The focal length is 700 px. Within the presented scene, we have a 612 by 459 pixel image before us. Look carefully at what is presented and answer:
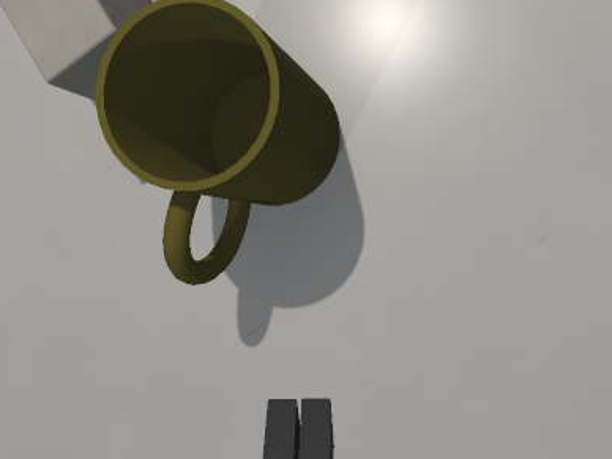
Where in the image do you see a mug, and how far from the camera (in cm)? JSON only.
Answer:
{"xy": [208, 115], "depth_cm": 33.5}

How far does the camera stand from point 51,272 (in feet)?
1.201

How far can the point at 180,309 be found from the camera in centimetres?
34.9

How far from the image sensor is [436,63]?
0.320 metres

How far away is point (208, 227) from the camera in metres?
0.346

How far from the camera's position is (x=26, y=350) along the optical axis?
36.9 cm

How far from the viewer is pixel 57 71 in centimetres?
27.3

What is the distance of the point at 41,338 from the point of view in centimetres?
36.7

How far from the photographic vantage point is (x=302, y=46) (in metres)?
0.336
